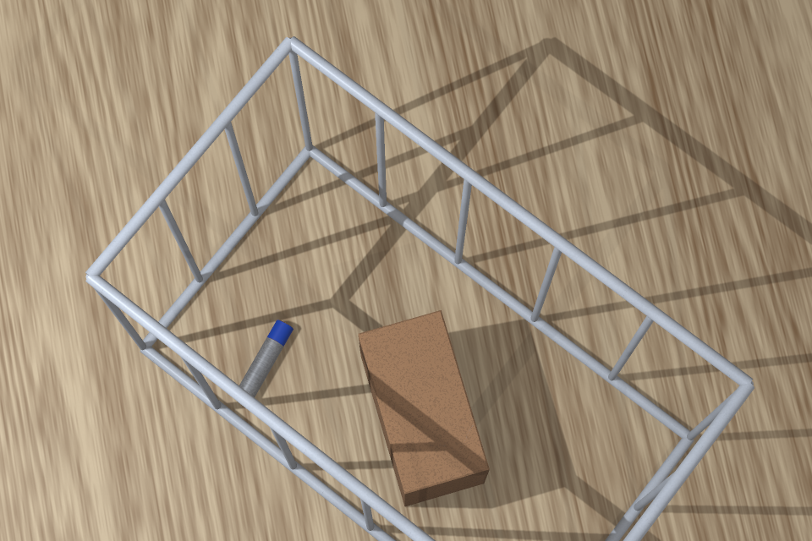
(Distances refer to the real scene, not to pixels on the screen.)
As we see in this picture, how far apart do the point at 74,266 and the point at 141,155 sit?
73 mm

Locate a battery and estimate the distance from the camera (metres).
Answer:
(266, 357), 0.941 metres

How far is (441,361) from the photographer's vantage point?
887 millimetres

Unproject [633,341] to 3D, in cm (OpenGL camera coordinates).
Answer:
(11.0, -3.4, -84.0)

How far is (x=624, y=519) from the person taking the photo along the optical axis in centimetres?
92.4

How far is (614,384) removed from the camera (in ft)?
3.090

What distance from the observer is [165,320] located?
949 millimetres

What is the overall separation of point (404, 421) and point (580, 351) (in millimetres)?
120

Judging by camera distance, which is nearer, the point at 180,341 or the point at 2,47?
the point at 180,341

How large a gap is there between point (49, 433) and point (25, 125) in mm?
176

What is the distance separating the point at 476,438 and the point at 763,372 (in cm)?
17.7

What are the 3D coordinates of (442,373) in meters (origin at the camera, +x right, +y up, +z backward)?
(0.019, -0.052, -0.885)

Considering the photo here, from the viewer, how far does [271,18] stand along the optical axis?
0.998 m

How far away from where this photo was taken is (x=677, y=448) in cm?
93.3

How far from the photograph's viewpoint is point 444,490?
0.910 metres

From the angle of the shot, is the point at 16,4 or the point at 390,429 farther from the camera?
the point at 16,4

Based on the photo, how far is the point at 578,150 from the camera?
3.213 feet

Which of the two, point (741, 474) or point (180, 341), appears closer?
point (180, 341)
